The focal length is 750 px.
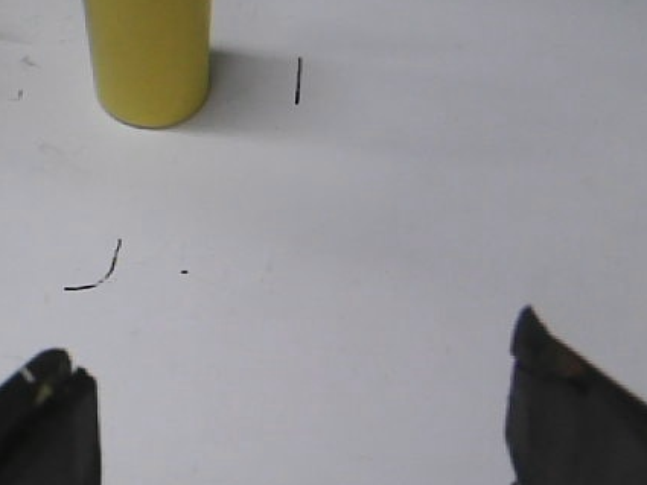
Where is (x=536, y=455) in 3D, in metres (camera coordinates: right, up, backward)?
(0.029, -0.029, -0.107)

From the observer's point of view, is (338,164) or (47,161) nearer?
(47,161)

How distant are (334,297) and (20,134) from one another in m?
0.19

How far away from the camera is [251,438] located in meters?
0.33

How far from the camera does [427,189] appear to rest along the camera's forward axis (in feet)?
1.36

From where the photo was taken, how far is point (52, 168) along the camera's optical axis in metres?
0.38

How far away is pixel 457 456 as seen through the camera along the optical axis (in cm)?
34.1

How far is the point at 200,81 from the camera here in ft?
1.31

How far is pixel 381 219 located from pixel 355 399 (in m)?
0.10

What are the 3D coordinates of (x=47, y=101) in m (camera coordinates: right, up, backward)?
(-0.152, 0.078, -0.405)

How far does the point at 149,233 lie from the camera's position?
0.37 m

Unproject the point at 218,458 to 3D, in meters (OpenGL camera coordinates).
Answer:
(-0.045, -0.091, -0.323)

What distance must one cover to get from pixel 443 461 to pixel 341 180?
15.3 centimetres

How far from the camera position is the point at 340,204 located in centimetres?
40.1

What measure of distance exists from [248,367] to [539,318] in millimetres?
148

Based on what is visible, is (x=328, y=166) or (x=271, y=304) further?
(x=328, y=166)

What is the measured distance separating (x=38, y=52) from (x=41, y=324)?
0.17 metres

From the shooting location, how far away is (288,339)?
1.168ft

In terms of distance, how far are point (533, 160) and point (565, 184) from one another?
22 millimetres

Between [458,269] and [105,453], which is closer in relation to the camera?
[105,453]

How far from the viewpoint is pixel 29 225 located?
364mm

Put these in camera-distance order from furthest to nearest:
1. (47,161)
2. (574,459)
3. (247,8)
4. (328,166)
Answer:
(247,8) → (328,166) → (47,161) → (574,459)

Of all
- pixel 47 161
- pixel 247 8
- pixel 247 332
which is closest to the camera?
pixel 247 332
